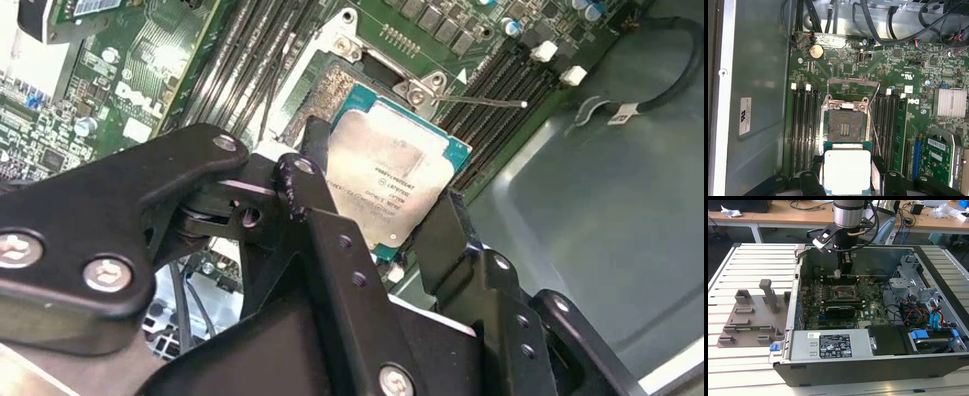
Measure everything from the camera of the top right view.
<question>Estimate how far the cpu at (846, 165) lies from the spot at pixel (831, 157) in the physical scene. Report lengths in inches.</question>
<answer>0.6 in</answer>
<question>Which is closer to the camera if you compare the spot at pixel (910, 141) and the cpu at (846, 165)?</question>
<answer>The cpu at (846, 165)</answer>
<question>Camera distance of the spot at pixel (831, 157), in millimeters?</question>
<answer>142 mm</answer>
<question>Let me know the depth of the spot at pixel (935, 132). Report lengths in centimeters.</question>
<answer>21.5 cm</answer>
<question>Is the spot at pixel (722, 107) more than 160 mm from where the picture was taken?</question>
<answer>No</answer>
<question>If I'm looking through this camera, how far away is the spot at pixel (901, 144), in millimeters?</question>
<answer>223 mm</answer>
